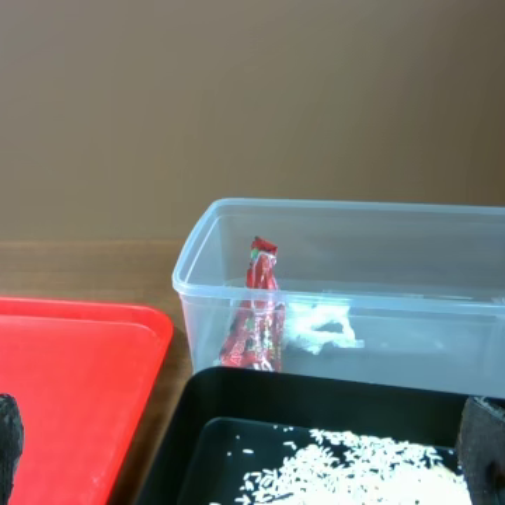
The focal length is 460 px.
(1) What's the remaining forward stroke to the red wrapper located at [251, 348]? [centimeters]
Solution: 19.1 cm
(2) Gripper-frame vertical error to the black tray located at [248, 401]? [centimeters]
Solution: down by 16.5 cm
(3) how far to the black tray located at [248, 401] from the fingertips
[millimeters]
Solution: 246 mm
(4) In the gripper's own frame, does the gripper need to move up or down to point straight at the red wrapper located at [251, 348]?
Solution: down
